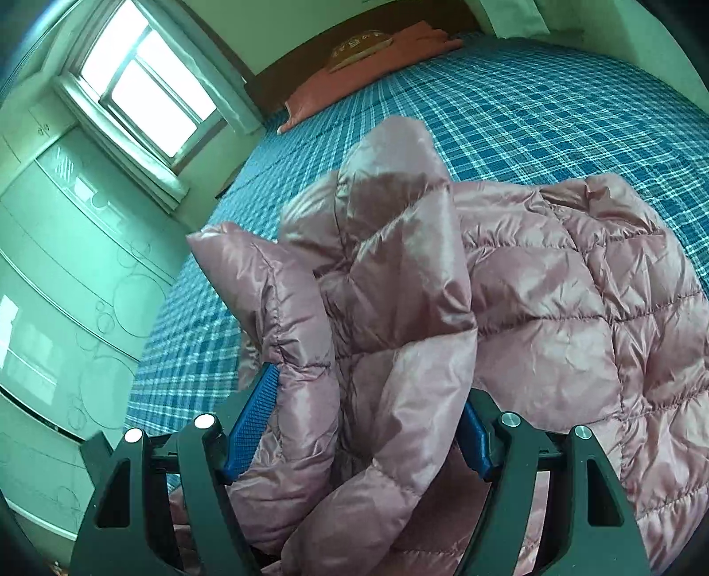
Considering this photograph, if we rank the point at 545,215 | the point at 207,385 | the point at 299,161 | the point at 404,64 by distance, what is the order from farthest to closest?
1. the point at 404,64
2. the point at 299,161
3. the point at 207,385
4. the point at 545,215

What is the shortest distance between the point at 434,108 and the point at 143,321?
7.490 feet

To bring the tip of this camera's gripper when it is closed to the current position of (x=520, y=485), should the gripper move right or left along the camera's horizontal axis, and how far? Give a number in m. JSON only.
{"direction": "right", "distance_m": 0.037}

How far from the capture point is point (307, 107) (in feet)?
3.559

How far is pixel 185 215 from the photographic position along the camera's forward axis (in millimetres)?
2124

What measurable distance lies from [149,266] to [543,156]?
2.520 m

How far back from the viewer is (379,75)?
0.913 m

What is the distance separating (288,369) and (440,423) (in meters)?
0.069

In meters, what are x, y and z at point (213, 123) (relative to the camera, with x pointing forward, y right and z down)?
(1.574, -1.107, -1.325)

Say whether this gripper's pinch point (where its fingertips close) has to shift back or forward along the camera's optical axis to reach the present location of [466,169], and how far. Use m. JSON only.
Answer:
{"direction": "forward", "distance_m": 0.158}

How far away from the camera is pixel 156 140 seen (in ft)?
5.437

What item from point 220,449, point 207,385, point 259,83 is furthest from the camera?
point 259,83

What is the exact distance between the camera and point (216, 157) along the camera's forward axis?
1724 mm

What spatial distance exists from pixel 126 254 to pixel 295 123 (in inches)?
68.34

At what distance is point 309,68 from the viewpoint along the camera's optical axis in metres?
1.220

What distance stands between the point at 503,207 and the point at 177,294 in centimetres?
72.4

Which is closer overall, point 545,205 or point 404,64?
point 545,205

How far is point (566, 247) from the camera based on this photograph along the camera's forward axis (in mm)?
135

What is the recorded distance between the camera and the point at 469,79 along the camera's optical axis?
1.540 ft

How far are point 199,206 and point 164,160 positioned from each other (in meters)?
0.605

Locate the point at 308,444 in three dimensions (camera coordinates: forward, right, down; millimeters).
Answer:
(104, -21, 64)

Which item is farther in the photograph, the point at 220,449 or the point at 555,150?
the point at 555,150

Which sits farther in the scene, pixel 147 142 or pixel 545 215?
pixel 147 142

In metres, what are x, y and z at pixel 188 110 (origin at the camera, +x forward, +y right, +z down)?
(1.499, -1.368, -1.494)

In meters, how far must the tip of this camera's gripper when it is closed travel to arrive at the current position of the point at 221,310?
0.352

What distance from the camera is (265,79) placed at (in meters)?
1.273

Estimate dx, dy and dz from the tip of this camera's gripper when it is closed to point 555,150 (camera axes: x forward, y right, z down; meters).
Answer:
(0.098, 0.233, -0.209)
